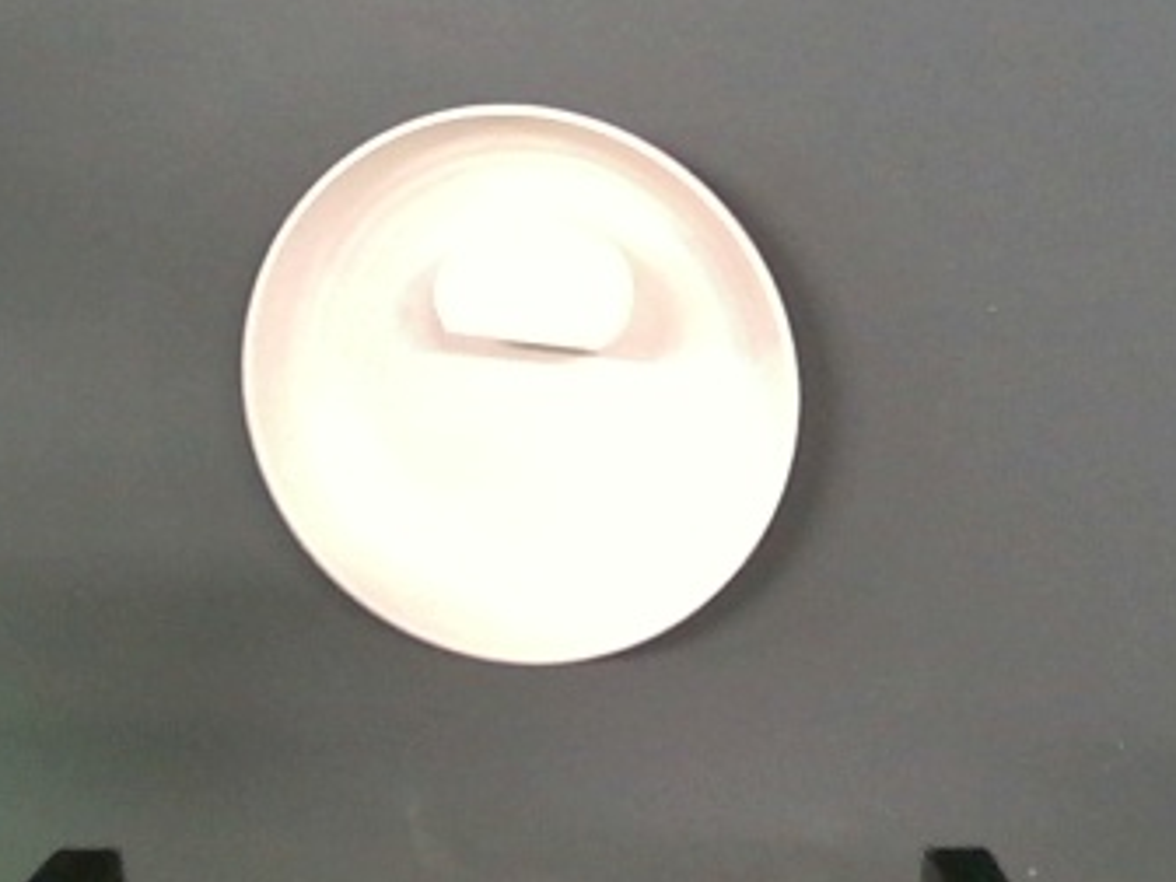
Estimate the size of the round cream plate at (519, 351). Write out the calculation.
Actual size ≈ 19.6 cm
Opposite edges: (320, 183), (723, 587)
Size in pixels = √((723 − 320)² + (587 − 183)²) = 571 px
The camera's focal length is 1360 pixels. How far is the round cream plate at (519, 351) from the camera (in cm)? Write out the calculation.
Depth = focal length × actual size / size in pixels = 1360 × 19.6 / 571 = 46.7 cm
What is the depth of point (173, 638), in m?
0.540
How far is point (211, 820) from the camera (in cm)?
55.6
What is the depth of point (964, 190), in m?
0.449
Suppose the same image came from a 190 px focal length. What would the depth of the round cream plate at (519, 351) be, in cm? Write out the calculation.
Depth = focal length × actual size / size in pixels = 190 × 19.6 / 571 = 6.5 cm
